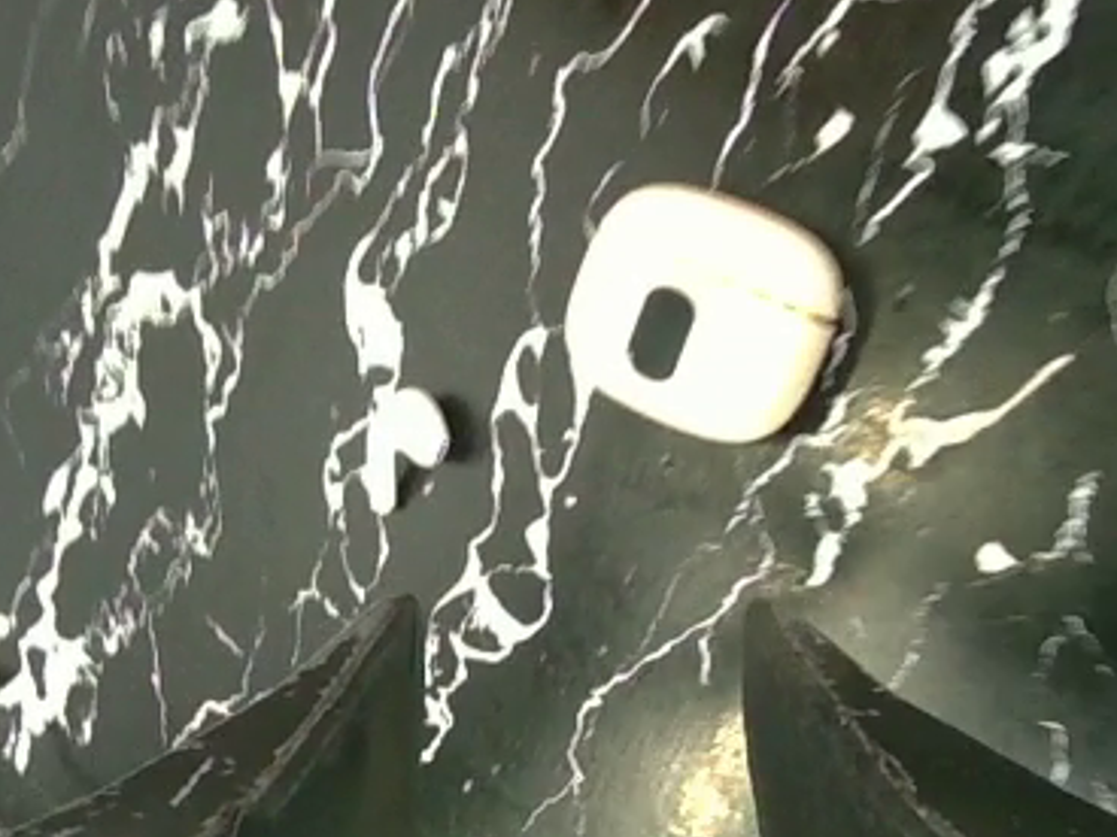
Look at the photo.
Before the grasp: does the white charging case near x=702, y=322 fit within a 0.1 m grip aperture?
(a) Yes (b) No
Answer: a
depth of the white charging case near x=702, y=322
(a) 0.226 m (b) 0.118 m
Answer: a
